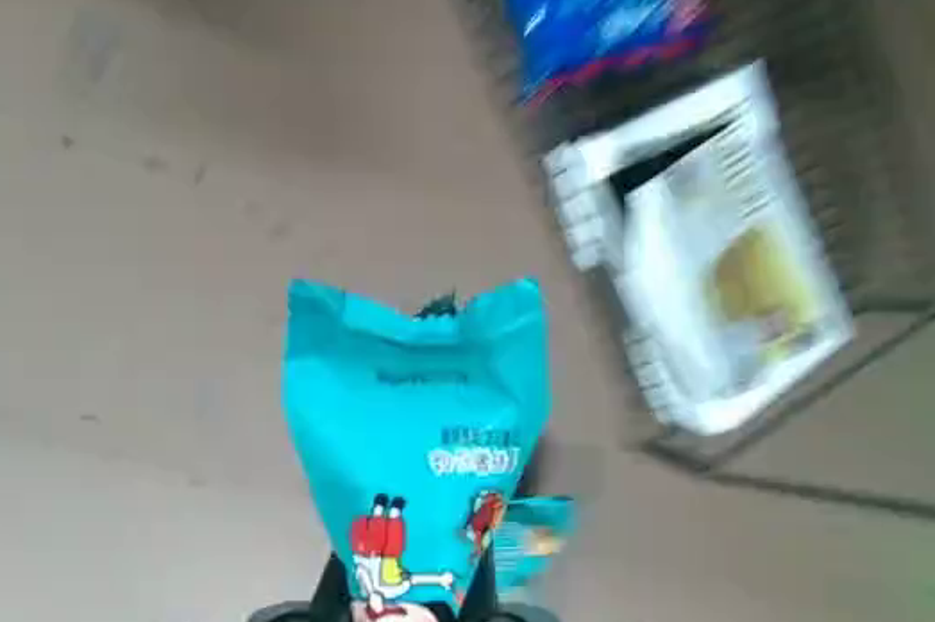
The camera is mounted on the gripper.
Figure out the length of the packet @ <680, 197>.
0.158m

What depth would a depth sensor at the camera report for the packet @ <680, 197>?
0.315m

